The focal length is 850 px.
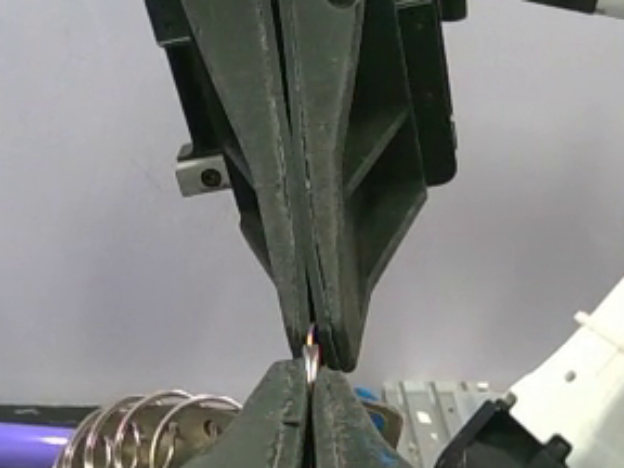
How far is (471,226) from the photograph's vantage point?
0.709m

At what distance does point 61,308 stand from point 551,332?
0.426m

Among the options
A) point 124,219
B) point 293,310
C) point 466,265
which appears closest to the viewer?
point 293,310

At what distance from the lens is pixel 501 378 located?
771mm

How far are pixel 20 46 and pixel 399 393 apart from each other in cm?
42.4

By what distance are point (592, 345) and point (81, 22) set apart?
415 mm

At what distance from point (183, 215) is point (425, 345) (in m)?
0.245

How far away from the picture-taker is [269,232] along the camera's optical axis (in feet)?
0.567

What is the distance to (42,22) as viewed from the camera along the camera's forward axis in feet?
2.024

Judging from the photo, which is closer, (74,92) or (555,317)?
(74,92)

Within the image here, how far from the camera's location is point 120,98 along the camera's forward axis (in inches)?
25.21

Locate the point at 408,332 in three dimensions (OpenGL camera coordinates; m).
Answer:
(0.085, -0.088, -0.747)

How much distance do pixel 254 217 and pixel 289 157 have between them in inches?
2.18

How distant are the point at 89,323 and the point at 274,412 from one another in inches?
24.71

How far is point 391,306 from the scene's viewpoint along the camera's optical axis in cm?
73.7

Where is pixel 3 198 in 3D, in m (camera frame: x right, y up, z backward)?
(-0.242, 0.027, -0.669)

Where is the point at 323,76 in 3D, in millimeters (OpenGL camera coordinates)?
(3, 33, -181)

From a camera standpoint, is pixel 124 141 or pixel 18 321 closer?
pixel 124 141

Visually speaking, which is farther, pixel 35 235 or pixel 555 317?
pixel 555 317

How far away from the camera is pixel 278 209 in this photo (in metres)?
0.173

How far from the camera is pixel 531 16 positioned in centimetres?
64.3

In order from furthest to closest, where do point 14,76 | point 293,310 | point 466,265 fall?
1. point 466,265
2. point 14,76
3. point 293,310

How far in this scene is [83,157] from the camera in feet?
2.156
